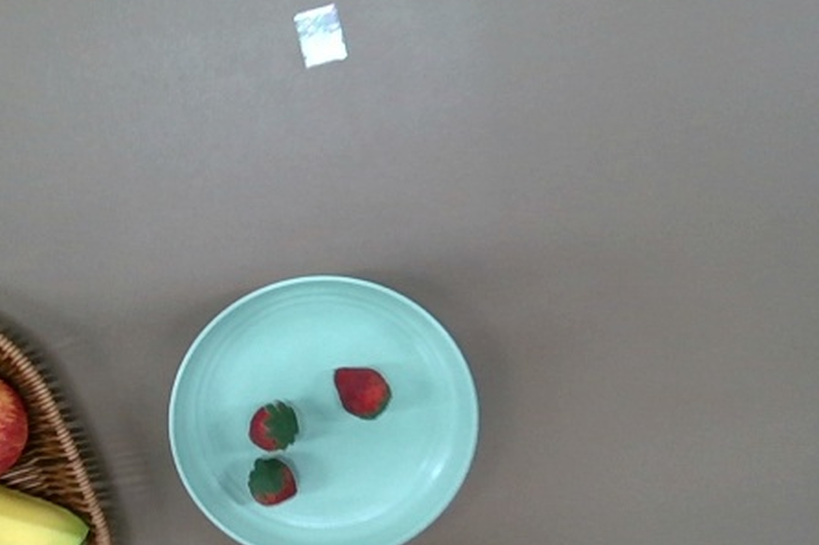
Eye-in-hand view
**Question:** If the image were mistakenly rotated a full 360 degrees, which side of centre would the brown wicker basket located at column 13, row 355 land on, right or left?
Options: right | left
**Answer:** left

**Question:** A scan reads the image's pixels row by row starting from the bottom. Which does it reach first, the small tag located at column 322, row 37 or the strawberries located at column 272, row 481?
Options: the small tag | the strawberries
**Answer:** the strawberries

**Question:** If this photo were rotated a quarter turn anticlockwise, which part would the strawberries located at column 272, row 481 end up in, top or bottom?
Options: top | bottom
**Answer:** bottom

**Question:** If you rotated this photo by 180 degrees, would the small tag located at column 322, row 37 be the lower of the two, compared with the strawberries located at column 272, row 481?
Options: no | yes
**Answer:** yes

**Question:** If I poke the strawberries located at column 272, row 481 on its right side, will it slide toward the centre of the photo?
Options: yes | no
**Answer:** no

